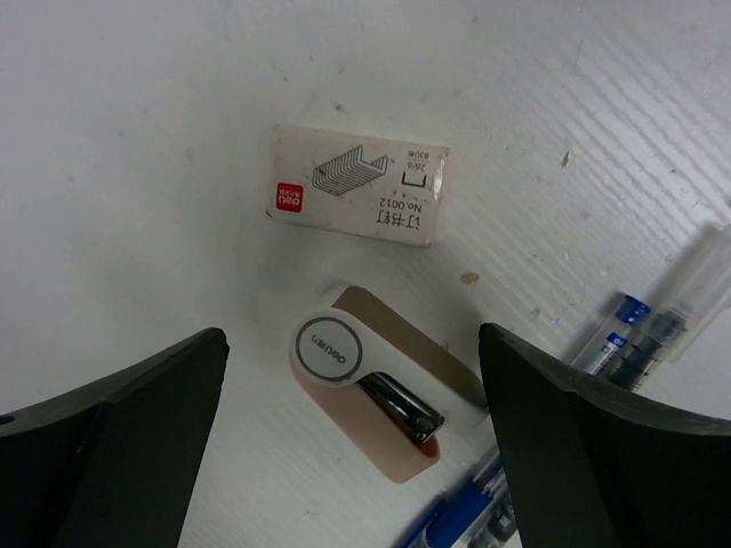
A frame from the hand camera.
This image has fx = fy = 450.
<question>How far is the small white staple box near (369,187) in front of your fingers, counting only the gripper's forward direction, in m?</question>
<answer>~0.028 m.</answer>
